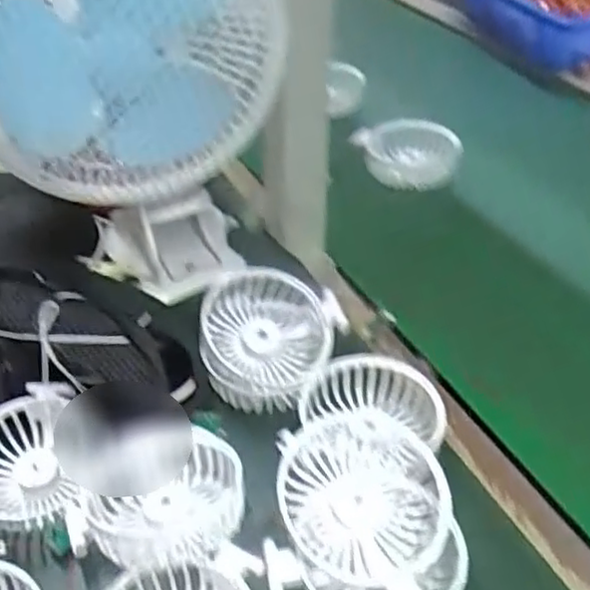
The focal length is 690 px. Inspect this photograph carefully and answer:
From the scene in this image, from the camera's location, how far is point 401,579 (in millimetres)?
358

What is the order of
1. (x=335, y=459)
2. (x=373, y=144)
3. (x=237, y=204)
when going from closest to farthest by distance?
(x=335, y=459) < (x=237, y=204) < (x=373, y=144)

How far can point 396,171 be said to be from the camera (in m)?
0.70

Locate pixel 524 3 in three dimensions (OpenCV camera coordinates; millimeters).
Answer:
(305, -393, 982)

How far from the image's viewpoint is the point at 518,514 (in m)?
0.43

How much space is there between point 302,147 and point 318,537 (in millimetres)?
366

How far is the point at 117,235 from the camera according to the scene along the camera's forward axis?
0.64m

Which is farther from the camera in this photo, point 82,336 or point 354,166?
point 354,166

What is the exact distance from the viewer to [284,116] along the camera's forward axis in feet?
1.89

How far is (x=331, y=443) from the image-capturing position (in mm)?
425

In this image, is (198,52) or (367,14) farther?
(367,14)

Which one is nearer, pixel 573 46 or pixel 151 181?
pixel 151 181

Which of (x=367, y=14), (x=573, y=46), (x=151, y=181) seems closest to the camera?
(x=151, y=181)

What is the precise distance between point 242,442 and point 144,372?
3.31 inches

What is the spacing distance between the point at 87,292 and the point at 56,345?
4.8 cm

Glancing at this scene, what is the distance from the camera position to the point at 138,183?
0.50 m

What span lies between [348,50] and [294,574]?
2.658 ft

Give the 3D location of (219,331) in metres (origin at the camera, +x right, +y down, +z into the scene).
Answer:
(-0.054, 0.026, 0.482)

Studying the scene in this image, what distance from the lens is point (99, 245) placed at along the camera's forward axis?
2.099ft

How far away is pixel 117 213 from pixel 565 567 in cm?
44.7

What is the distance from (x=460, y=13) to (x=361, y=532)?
2.724 ft

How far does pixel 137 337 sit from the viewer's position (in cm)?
45.2

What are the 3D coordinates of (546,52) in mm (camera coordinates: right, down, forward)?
(292, -285, 858)
